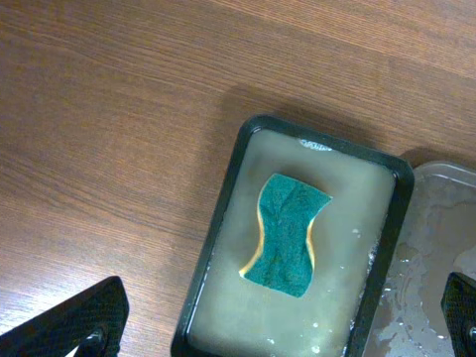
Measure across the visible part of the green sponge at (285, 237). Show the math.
Real span ~ 11.2 cm
Edge pixels: (272, 288), (300, 182)
Span in pixels = sqrt((300 - 272)**2 + (288 - 182)**2) = 110 px
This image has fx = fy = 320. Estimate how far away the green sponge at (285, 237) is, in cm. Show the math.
Distance from the camera = focal length * real span / span in pixels = 320 * 11.2 / 110 = 32.6 cm
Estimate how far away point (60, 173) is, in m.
0.360
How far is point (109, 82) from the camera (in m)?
0.369
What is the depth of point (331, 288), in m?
0.359
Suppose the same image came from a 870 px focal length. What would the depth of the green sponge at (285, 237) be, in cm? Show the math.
Distance from the camera = focal length * real span / span in pixels = 870 * 11.2 / 110 = 88.6 cm
